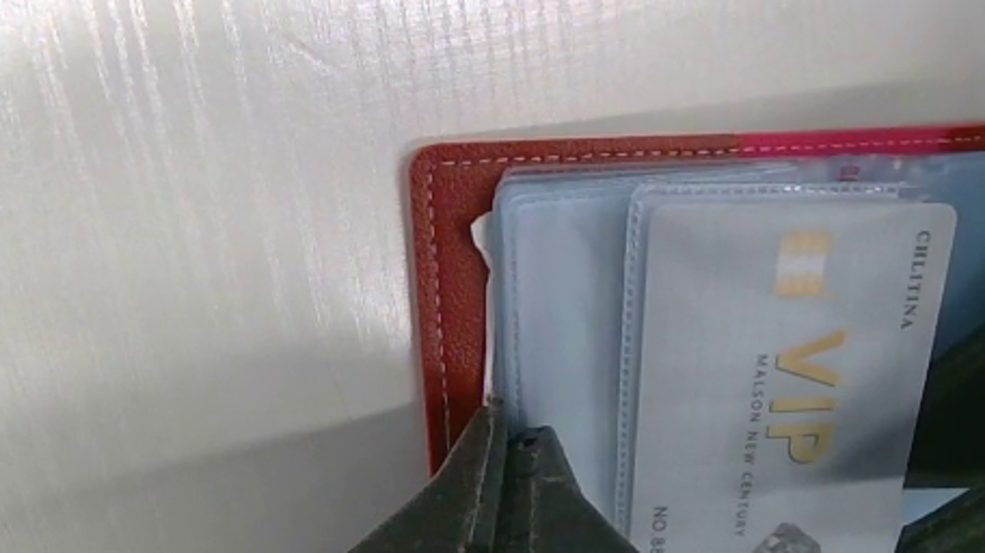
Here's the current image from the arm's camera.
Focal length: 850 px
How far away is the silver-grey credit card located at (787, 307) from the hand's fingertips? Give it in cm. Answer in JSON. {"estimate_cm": 5.1}
